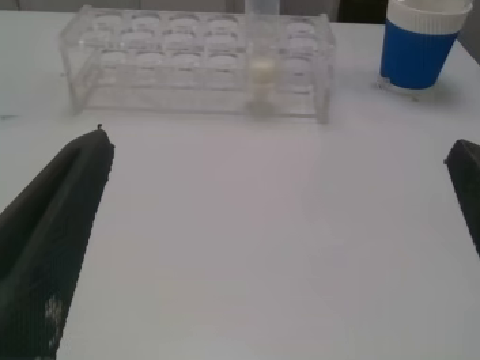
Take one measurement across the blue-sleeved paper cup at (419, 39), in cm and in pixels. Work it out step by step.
Physical span ≈ 6.6 cm
Edge pixels: (386, 24), (448, 52)
Span in the image = √((448 - 386)² + (52 - 24)²) = 68 px
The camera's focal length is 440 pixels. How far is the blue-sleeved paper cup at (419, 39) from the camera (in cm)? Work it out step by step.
Depth = focal length · physical span / span in the image = 440 · 6.6 / 68 = 42.7 cm
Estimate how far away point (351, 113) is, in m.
0.43
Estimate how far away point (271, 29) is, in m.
0.38
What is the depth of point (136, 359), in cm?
23.7
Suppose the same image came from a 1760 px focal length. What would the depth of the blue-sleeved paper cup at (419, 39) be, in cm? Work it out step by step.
Depth = focal length · physical span / span in the image = 1760 · 6.6 / 68 = 170.8 cm
